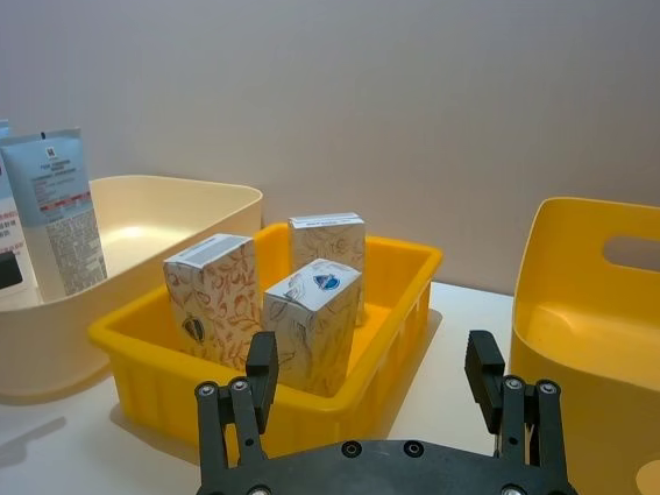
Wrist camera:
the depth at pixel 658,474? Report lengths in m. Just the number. 0.273
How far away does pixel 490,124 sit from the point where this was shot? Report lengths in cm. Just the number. 44.3
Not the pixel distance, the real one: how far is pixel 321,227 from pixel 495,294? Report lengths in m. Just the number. 0.233
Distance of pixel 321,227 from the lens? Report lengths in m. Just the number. 0.377
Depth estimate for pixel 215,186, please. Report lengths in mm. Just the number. 598
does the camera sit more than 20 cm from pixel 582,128 Yes.
